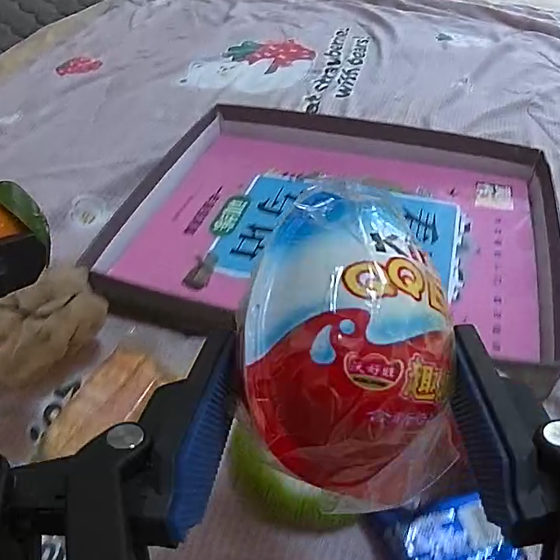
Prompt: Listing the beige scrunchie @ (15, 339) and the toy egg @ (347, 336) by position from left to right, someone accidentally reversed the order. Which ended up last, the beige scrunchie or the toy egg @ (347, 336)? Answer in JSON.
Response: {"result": "the beige scrunchie"}

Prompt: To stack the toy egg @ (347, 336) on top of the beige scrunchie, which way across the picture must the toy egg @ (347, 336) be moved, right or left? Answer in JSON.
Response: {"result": "left"}

